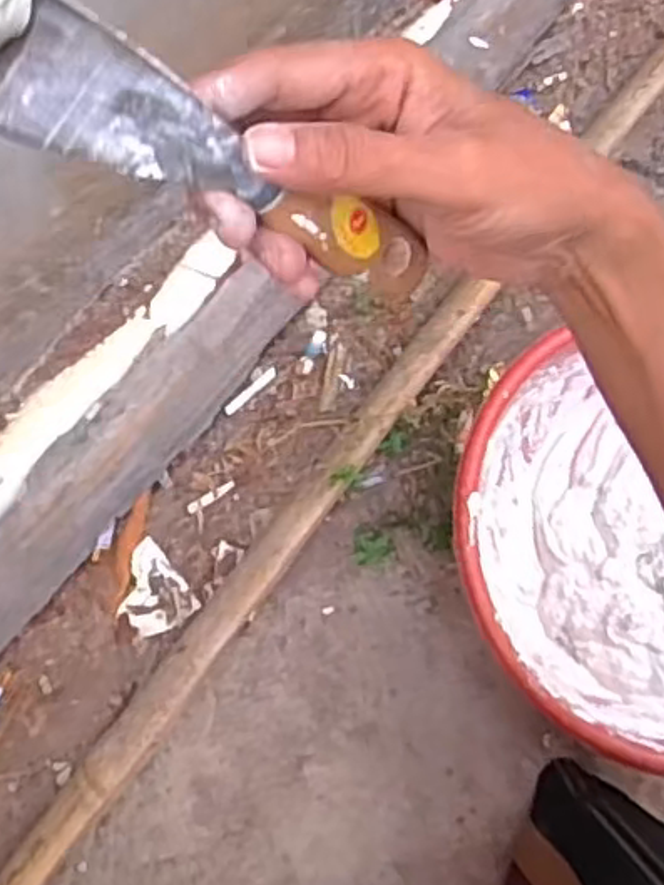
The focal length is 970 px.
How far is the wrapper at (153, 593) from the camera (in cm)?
61.2
